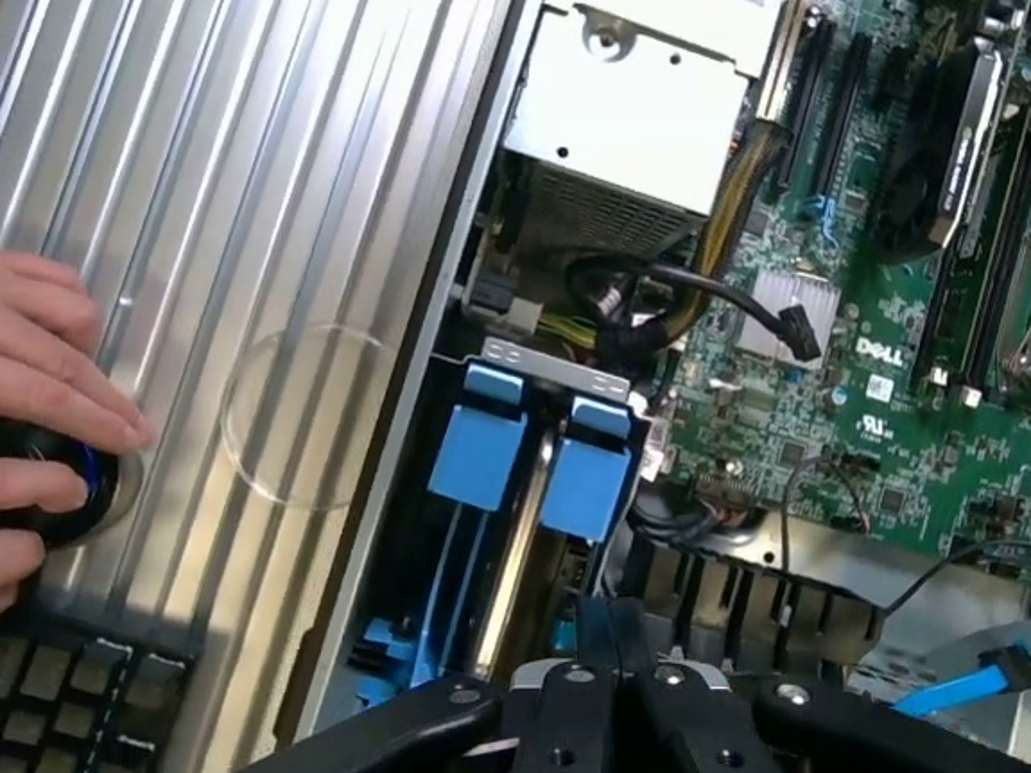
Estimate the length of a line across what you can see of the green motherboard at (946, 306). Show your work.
True span ~ 26.9 cm
Endpoints: (874, 537), (1024, 58)
Span in the image = sqrt((1024 - 874)**2 + (537 - 58)**2) = 502 px
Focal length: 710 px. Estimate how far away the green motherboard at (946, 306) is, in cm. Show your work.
Distance = focal length * true span / span in the image = 710 * 26.9 / 502 = 38.0 cm
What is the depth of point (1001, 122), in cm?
35.3
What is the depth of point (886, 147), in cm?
36.8
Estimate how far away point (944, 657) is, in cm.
32.1
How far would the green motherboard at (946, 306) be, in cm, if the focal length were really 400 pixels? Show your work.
Distance = focal length * true span / span in the image = 400 * 26.9 / 502 = 21.4 cm
